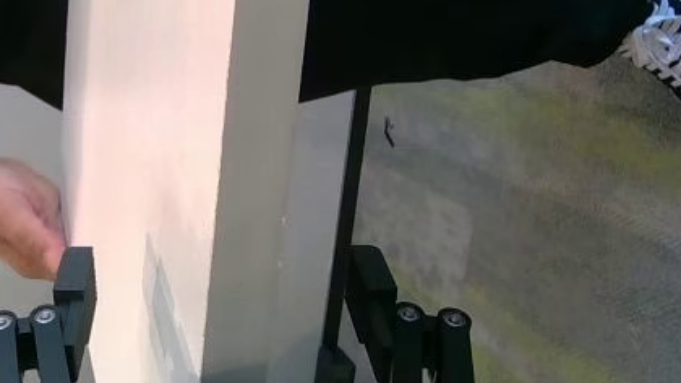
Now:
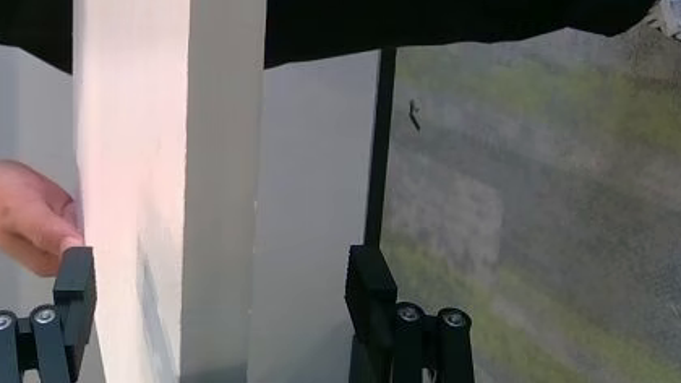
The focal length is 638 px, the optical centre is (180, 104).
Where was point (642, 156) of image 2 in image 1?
[609, 181]
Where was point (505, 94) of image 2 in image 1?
[478, 115]
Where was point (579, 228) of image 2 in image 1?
[545, 249]
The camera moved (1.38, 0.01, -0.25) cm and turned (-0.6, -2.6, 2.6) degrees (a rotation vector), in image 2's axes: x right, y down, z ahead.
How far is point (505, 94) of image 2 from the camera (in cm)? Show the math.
Same point in image 1: (478, 115)
Lens distortion: small
With the camera's turn undone = (478, 115) rotated by (0.6, 2.6, -2.6) degrees = (514, 94)
Disparity in x = 514 − 505 = 9 px, too small to triangulate
Depth ≈ 113.3 cm
